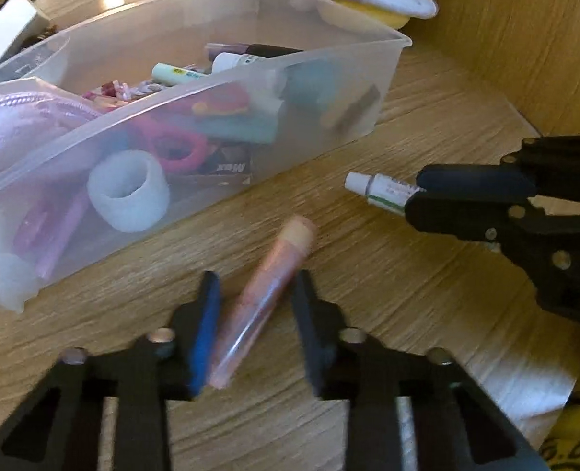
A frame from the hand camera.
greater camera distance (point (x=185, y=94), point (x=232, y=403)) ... point (x=232, y=403)
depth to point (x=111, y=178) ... 9.2 cm
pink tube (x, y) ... (x=264, y=297)
